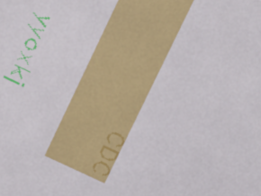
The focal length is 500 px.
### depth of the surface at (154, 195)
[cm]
12.0 cm.

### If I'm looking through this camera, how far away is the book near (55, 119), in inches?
4.6 in.

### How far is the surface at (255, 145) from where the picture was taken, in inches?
4.7 in.

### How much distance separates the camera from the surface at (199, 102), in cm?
11.9 cm.

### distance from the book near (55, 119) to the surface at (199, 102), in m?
0.034 m.

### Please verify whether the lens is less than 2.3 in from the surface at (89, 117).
No.

